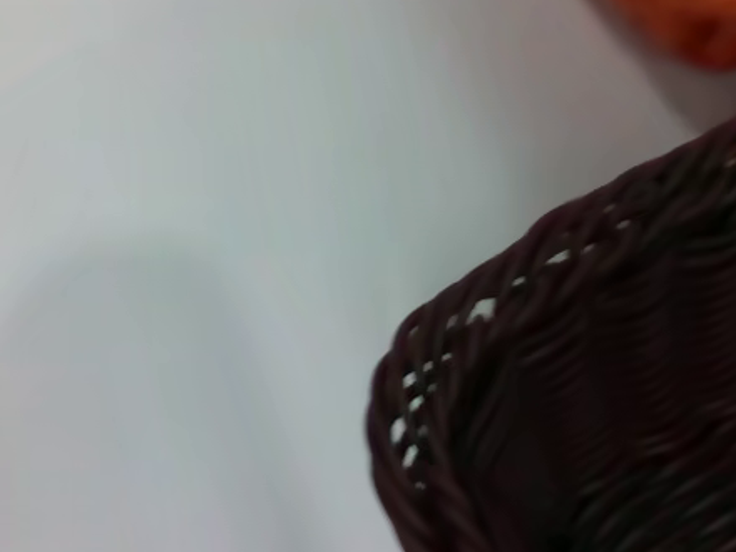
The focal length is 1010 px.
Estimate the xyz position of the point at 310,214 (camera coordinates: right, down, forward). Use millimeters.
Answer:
(-18, -19, 317)

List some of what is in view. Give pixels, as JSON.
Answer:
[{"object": "brown basket", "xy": [649, 414]}]

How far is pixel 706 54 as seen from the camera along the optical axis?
11.80 inches

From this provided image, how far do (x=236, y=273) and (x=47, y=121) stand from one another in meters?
0.088

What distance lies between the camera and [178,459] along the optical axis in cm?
30.1

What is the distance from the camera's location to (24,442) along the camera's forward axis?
1.009 ft

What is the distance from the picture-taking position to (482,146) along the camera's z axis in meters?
0.316

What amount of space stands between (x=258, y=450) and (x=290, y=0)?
151 millimetres

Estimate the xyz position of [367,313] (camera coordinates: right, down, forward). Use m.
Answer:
(0.000, 0.011, 0.305)

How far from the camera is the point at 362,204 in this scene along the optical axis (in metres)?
0.314

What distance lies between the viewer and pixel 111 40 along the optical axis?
34.5 cm

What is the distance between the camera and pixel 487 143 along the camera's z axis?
0.316m

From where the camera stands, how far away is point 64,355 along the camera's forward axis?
314 millimetres

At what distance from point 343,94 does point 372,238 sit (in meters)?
0.051

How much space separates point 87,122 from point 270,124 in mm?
63
